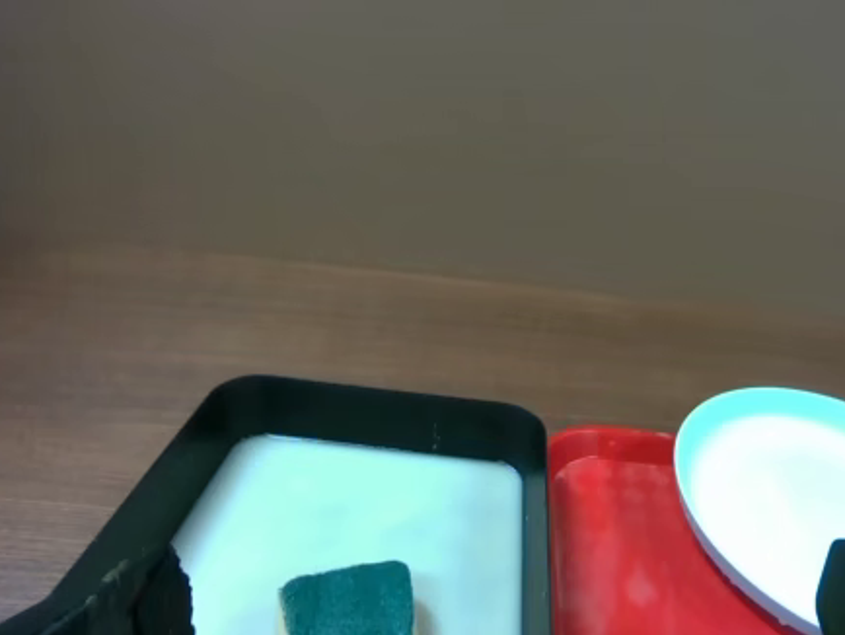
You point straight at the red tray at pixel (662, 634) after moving 7.3 cm to the right and 17.0 cm down.
